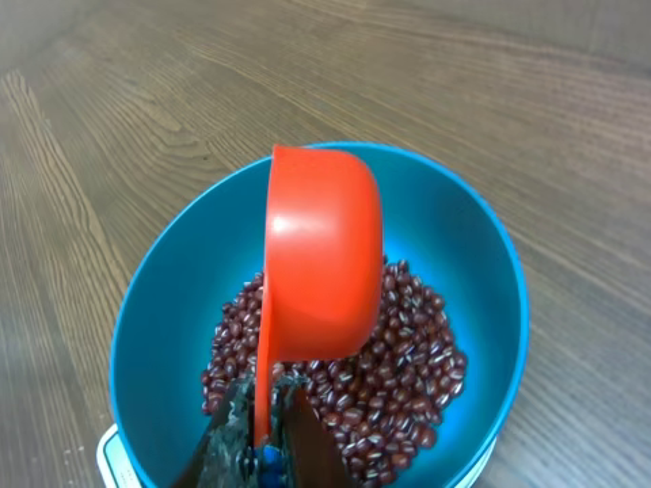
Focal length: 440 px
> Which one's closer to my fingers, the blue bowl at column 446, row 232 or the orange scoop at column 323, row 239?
The orange scoop
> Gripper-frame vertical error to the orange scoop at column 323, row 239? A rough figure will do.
Up by 3 cm
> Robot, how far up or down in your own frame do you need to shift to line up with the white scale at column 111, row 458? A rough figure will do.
Down by 16 cm
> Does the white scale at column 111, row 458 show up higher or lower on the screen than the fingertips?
Lower
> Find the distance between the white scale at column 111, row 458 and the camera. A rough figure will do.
26 cm
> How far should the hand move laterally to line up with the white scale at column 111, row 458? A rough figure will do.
Left by 10 cm
